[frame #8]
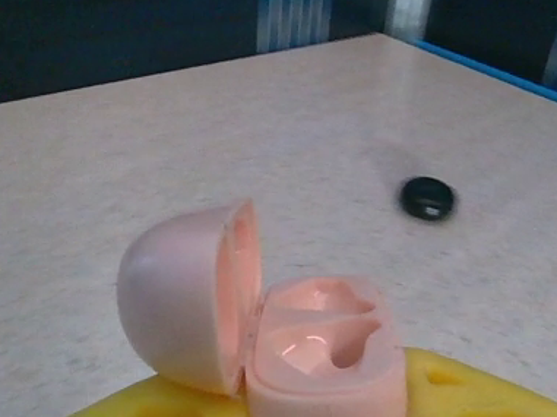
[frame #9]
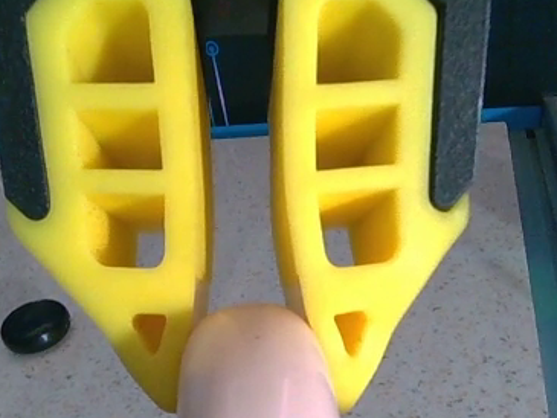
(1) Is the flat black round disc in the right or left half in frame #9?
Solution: Left.
